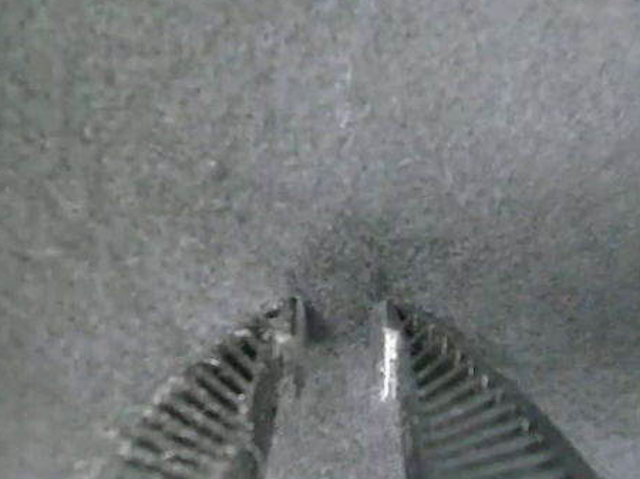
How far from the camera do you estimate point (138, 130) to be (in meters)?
0.10

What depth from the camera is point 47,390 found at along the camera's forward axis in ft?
0.42

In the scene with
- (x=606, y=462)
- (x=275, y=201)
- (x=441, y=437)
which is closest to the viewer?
(x=441, y=437)

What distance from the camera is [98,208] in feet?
0.35

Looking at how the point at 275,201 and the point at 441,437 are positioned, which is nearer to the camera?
the point at 441,437

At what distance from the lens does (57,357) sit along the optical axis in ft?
0.41

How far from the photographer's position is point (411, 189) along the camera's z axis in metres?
0.10

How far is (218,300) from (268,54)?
4.3 cm

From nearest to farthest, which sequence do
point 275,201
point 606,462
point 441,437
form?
point 441,437
point 275,201
point 606,462

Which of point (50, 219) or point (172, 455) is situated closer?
point (172, 455)

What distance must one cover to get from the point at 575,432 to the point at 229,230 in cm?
7.4

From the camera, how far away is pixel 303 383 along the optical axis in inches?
4.77

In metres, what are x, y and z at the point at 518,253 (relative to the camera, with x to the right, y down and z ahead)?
(0.032, 0.002, 0.104)

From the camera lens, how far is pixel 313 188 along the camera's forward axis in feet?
0.34

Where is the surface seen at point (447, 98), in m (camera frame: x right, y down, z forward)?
(0.019, -0.021, 0.094)

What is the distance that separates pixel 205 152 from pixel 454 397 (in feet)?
0.17

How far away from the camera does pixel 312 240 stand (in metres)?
0.11

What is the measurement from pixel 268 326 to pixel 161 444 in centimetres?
2.8

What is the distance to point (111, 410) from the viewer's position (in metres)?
0.13

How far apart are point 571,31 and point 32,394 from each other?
11.5cm

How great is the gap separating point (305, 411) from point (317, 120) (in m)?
0.06

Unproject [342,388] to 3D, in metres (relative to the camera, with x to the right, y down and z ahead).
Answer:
(0.004, 0.028, 0.122)
